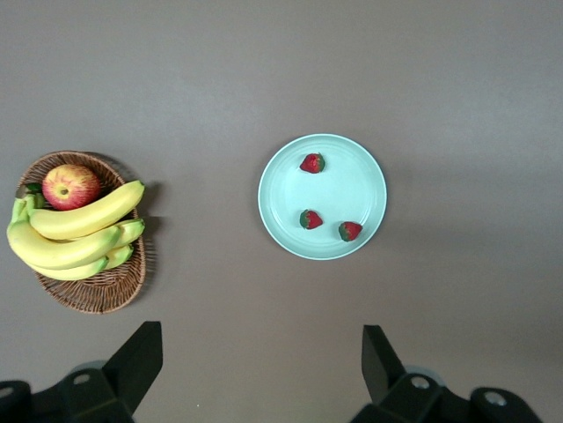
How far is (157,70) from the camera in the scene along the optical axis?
52.8 centimetres

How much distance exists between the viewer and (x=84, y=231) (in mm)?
497

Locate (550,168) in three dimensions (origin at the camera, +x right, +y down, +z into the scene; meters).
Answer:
(0.413, -0.072, 0.525)

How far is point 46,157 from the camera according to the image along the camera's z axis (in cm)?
53.2

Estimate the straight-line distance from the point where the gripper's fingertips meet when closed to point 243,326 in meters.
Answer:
0.476

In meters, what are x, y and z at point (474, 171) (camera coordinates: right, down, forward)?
(0.299, -0.069, 0.532)

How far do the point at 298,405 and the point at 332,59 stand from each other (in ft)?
2.008

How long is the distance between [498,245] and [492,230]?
28 mm

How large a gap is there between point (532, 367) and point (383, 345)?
0.653 meters

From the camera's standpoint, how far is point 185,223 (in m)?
0.579

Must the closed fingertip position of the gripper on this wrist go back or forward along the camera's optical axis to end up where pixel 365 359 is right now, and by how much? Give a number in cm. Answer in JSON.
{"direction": "back", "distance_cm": 1.8}

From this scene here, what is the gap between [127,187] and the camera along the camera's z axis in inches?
20.13

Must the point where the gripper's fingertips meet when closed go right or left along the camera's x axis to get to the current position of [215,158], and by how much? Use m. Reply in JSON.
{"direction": "left", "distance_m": 0.102}

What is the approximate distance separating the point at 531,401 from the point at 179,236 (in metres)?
0.692

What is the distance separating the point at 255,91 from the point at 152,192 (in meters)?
0.238

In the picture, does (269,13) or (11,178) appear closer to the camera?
(269,13)

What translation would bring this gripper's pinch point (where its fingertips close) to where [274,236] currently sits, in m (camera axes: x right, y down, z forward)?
(-0.006, -0.028, 0.385)

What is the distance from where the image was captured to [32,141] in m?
0.564

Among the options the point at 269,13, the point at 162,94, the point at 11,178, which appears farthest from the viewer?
the point at 11,178

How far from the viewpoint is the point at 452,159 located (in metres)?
0.530

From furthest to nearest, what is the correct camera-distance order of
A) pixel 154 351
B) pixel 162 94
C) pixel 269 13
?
pixel 162 94
pixel 269 13
pixel 154 351

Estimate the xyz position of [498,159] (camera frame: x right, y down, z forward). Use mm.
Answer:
(333, -86, 526)

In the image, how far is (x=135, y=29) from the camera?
1.694 feet

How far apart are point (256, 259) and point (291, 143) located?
20.6 cm

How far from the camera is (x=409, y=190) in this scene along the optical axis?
545 millimetres

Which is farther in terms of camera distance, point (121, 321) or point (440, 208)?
point (121, 321)

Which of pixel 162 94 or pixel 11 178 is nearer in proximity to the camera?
pixel 162 94
